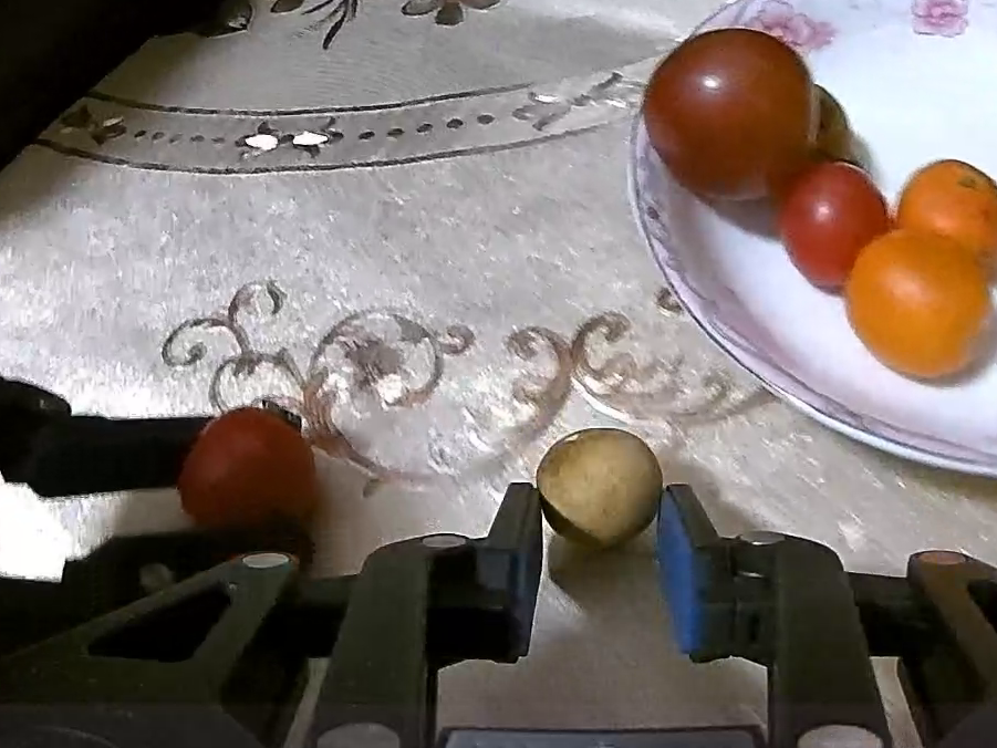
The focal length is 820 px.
Horizontally in the image, the large dark red tomato at pixel x=726, y=103 is, relative to the patterned beige cloth at pixel x=352, y=203, to the right.
Relative to the tan round fruit at pixel x=598, y=482, the patterned beige cloth at pixel x=352, y=203 in camera depth is farther.
The tan round fruit at pixel x=598, y=482, as compared with the patterned beige cloth at pixel x=352, y=203, is found further to the right in the image.
Toward the large dark red tomato at pixel x=726, y=103, the tan round fruit at pixel x=598, y=482 must move in the image in this vertical direction: up.
